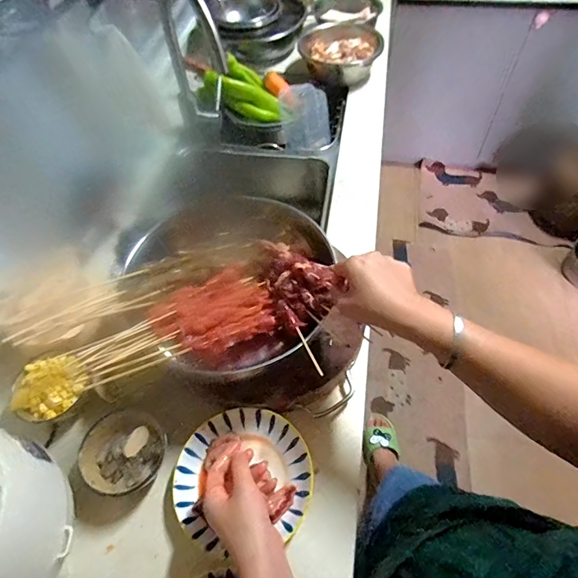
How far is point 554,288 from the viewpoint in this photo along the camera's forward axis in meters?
1.53

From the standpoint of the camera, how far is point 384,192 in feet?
5.94

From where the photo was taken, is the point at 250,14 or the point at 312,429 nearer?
the point at 312,429

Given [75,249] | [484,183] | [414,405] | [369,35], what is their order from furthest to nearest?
1. [484,183]
2. [414,405]
3. [369,35]
4. [75,249]

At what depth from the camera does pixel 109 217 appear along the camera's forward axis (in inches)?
30.39

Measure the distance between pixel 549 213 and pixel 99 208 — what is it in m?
1.71

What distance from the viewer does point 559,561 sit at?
0.856ft

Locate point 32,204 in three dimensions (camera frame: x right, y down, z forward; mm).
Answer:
(-434, -144, 692)

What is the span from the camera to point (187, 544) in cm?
49.0

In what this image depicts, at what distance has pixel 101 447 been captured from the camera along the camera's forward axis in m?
0.55

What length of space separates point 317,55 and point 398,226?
888 mm

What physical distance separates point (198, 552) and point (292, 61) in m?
1.14

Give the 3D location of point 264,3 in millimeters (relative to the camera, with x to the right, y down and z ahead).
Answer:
(-66, -777, 1111)

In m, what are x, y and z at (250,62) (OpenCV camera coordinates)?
(-0.099, -0.579, 1.046)

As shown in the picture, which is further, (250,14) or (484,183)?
(484,183)

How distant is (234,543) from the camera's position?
39.7 centimetres

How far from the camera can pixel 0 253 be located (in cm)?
67.2

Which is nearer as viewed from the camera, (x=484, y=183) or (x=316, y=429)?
(x=316, y=429)

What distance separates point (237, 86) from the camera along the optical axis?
0.96 metres

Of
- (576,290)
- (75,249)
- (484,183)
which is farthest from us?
(484,183)

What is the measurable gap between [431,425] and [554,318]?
0.64 m

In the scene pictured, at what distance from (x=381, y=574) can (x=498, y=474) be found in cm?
99.4

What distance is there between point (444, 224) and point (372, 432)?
38.79 inches
